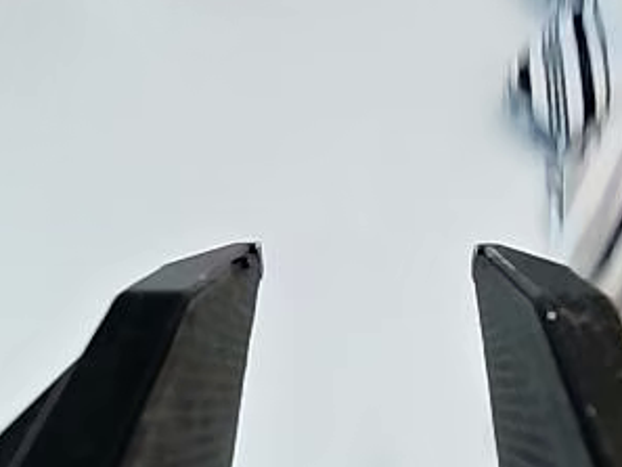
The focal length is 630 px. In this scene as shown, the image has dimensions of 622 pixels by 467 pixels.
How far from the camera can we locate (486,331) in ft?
0.308

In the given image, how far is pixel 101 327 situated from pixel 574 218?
0.137 m

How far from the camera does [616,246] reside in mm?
160

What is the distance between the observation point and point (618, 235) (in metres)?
0.161

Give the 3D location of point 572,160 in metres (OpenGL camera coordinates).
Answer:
(0.077, 0.022, -0.180)

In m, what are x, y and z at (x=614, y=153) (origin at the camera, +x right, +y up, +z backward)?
(0.088, 0.023, -0.176)

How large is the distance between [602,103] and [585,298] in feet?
0.462

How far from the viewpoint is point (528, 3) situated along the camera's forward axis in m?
0.235

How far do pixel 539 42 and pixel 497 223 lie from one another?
0.076m

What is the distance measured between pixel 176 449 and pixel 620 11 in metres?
0.206

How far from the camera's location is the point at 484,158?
19.5cm

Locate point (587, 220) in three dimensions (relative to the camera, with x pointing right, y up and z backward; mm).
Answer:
(76, 3, -167)

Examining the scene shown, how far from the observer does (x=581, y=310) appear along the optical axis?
0.221 feet

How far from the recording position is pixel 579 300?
6.9cm

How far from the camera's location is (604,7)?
209 millimetres

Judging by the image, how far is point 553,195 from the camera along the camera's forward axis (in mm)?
177
